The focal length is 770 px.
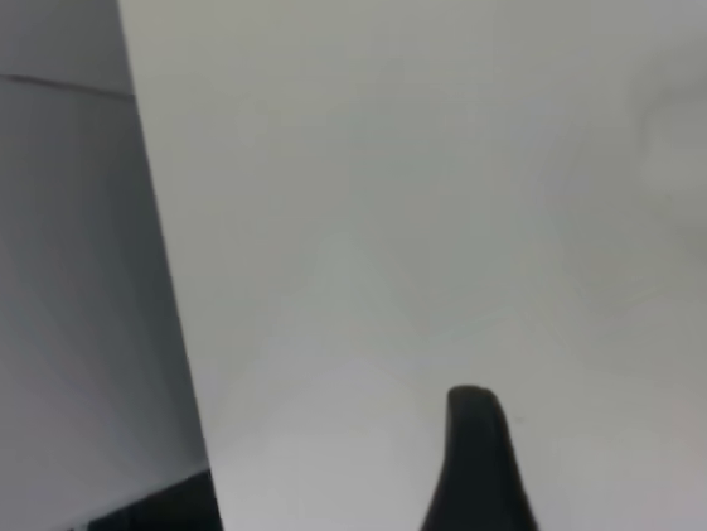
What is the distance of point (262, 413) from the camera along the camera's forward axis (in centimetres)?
53.3

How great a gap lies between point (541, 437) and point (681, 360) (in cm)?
8.7

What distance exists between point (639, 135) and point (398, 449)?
231 mm

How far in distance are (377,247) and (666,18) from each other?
20.2 centimetres

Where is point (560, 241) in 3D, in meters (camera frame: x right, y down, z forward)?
(0.112, -0.013, 0.419)

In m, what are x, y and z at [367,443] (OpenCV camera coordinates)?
(0.009, 0.113, 0.490)

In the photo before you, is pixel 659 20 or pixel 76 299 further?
pixel 76 299

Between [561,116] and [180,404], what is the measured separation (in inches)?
15.08

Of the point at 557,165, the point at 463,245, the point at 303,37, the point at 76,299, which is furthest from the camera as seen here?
the point at 76,299

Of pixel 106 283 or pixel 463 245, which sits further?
pixel 106 283

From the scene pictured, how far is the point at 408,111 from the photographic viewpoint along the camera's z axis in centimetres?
46.1

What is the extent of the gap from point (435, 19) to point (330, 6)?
2.91 inches

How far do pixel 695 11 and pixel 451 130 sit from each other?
5.39 inches

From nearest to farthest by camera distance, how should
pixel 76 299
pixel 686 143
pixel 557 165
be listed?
1. pixel 686 143
2. pixel 557 165
3. pixel 76 299

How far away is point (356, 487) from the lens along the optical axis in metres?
0.496

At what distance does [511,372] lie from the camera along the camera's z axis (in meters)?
0.437

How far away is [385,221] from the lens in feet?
1.556

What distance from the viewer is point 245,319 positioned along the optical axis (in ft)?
1.761

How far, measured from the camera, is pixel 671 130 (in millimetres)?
387

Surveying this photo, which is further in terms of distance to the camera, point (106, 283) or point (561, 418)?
point (106, 283)

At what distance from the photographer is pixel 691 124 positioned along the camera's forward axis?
38.2 centimetres

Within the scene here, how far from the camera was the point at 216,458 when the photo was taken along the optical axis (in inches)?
21.98

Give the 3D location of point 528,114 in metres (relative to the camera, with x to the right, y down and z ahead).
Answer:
(0.096, -0.083, 0.424)
